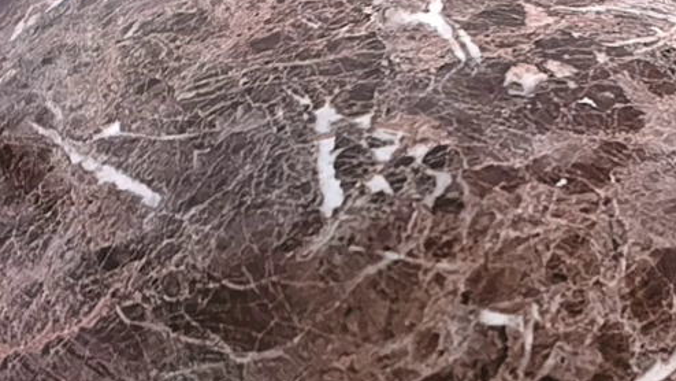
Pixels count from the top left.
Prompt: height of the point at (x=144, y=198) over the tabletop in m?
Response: 0.000 meters

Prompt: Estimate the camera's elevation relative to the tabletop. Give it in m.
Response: 0.113 meters

